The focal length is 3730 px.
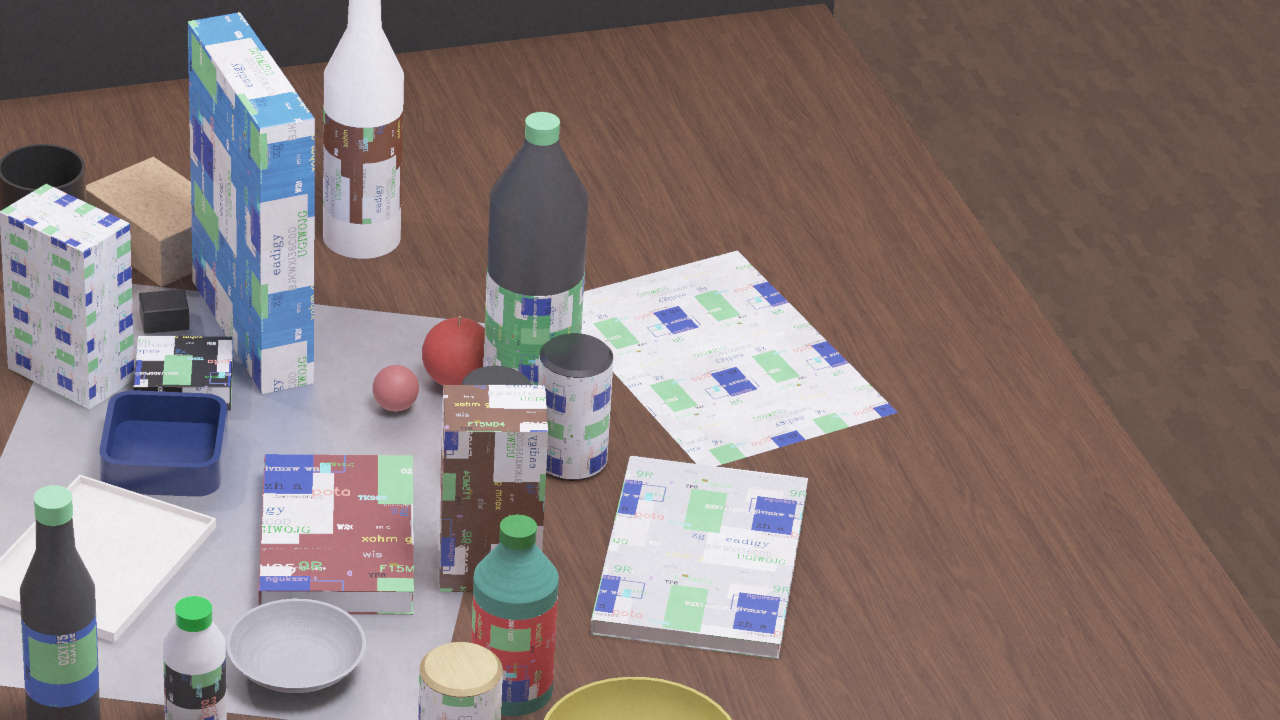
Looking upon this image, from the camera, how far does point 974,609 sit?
3.242 metres

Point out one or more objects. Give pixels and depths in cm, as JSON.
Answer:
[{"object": "can", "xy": [576, 404], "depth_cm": 330.7}]

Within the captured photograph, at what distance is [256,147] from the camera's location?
3296mm

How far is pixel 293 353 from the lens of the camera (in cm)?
343.0

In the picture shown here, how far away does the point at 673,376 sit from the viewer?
3501 millimetres

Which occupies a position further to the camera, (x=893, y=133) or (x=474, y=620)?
(x=893, y=133)

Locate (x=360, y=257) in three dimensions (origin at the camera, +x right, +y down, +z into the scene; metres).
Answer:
(-0.272, -0.100, 3.633)

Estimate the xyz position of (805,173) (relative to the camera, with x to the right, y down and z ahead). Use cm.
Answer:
(16.9, -19.0, 380.3)

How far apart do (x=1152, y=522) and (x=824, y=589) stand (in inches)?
12.69

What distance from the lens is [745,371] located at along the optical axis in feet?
11.527

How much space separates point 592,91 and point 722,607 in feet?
2.874

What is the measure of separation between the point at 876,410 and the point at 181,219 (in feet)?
2.268

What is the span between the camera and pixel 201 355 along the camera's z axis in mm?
3440

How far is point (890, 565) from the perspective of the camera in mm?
3286

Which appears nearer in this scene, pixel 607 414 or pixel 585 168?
pixel 607 414

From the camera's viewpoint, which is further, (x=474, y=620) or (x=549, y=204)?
(x=549, y=204)

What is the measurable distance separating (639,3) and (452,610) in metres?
1.021

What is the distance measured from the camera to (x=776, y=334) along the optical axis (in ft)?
11.699
